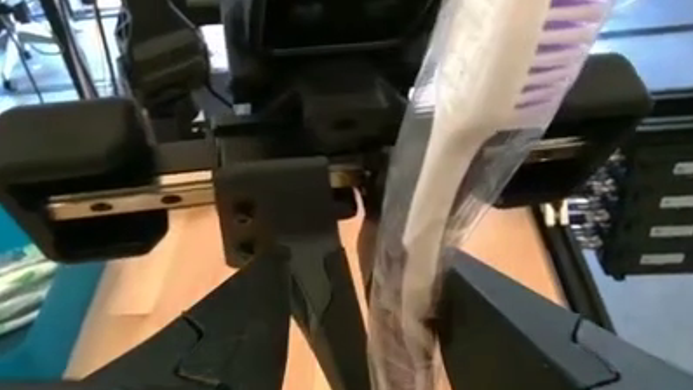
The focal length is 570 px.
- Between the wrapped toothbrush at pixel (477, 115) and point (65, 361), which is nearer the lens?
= wrapped toothbrush at pixel (477, 115)
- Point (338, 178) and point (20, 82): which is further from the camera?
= point (20, 82)
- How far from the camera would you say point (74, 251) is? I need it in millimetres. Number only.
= 171
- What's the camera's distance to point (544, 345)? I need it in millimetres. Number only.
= 70
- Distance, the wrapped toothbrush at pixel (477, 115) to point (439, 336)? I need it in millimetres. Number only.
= 42
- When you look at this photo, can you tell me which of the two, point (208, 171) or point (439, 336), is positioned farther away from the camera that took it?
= point (208, 171)
